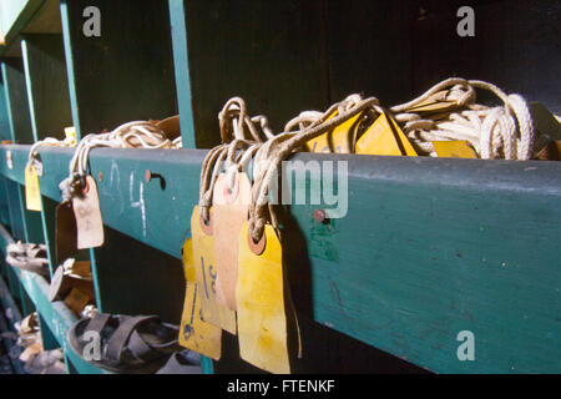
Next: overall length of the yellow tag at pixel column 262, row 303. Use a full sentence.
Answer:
Lengthwise, the yellow tag at pixel column 262, row 303 comes in at around 115 mm.
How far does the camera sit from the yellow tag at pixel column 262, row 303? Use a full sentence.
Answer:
The depth of the yellow tag at pixel column 262, row 303 is 472 mm.
